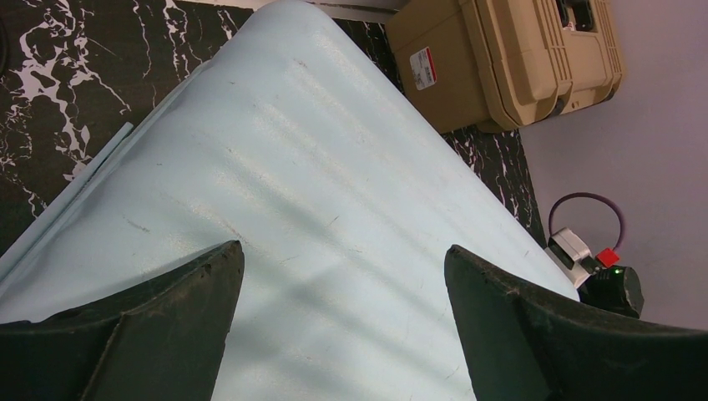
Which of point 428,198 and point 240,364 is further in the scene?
point 428,198

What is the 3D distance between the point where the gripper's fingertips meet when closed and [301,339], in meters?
0.055

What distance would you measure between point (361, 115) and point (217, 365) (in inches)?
6.00

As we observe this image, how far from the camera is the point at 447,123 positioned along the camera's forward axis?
0.544 meters

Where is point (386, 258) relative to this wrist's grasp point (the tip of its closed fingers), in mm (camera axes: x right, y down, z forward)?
(25, 14, 60)

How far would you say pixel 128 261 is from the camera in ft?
0.445

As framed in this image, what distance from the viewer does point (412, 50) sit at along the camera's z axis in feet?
1.831

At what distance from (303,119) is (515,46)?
36.8cm

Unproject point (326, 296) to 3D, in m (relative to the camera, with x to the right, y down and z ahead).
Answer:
(-0.011, 0.047, 0.182)

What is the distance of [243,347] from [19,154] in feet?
0.949

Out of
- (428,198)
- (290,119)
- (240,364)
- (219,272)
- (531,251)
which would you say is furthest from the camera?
(531,251)

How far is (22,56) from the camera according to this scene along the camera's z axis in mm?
308

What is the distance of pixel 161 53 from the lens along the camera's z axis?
378 mm

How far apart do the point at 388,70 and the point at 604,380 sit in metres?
0.588

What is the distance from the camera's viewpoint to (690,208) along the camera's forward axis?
68.3cm

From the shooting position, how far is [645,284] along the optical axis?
767 millimetres

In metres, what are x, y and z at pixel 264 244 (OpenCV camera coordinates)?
(-0.038, 0.019, 0.167)

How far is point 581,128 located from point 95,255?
2.984ft

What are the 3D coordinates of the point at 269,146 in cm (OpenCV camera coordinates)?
(-3.8, -2.8, 17.5)

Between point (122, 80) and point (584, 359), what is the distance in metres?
0.419

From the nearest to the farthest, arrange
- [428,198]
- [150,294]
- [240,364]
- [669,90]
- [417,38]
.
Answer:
[150,294] < [240,364] < [428,198] < [417,38] < [669,90]

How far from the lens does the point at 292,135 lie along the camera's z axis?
7.28 inches

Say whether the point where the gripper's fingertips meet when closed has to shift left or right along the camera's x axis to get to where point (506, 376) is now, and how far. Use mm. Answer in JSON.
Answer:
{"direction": "right", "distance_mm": 42}

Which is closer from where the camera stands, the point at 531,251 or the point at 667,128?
the point at 531,251

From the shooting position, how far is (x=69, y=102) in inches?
12.73

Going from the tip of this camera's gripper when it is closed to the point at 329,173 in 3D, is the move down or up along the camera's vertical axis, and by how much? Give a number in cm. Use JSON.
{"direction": "up", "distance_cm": 3.4}
